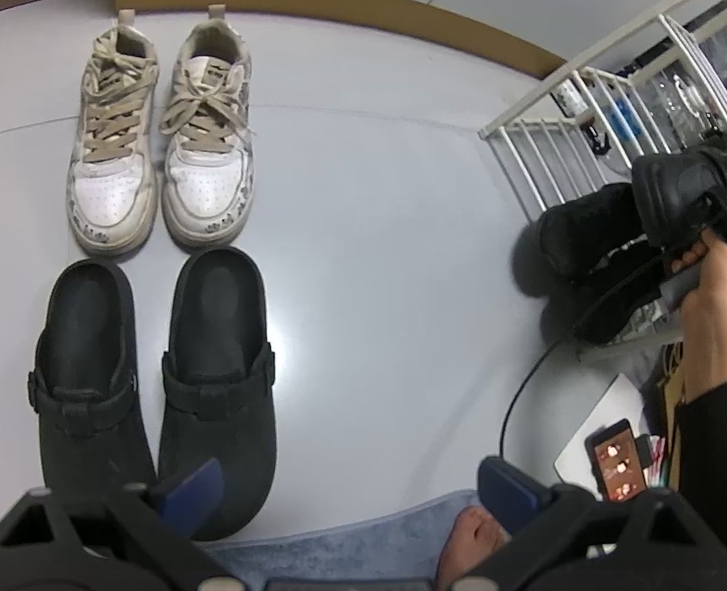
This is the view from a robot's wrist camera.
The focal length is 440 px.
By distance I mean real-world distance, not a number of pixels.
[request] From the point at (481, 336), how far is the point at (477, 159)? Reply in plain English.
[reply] roughly 11.8 inches
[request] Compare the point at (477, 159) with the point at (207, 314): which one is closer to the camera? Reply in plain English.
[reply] The point at (207, 314) is closest.
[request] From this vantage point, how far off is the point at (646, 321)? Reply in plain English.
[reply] The camera is 26.1 inches from the point at (646, 321).
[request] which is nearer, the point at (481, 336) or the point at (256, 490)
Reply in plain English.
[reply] The point at (256, 490) sits closer.
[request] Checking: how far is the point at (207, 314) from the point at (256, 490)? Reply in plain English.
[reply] Best guess: 7.1 inches.
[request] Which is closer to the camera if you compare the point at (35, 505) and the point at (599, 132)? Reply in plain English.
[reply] The point at (35, 505) is the nearer one.
